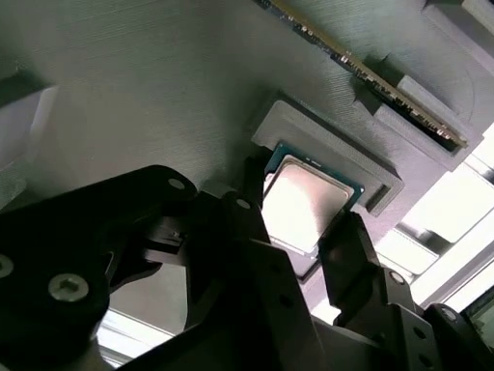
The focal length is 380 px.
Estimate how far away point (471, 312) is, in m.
1.219
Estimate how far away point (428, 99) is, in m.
0.114
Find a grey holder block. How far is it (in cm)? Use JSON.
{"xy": [288, 123], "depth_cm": 13.1}
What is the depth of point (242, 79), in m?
0.133
